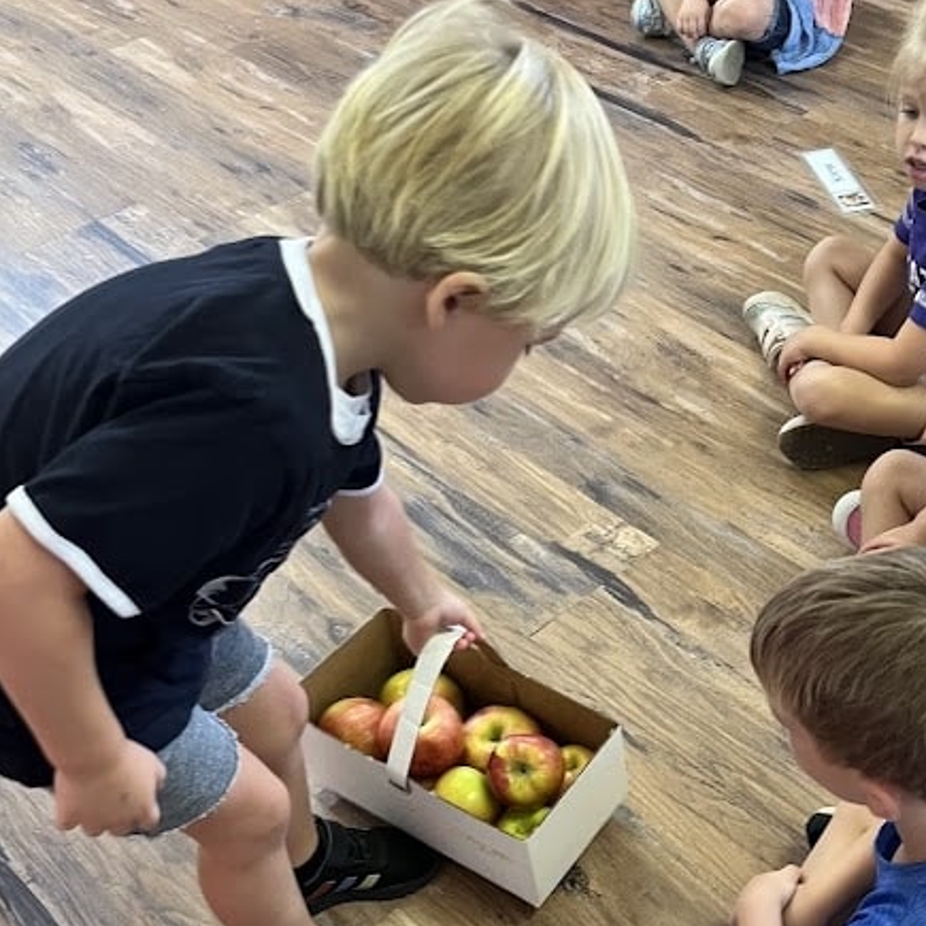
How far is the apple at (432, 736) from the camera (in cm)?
144.1
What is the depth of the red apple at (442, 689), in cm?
151.1
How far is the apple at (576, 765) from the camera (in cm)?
144.6
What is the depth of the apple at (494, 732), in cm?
145.2
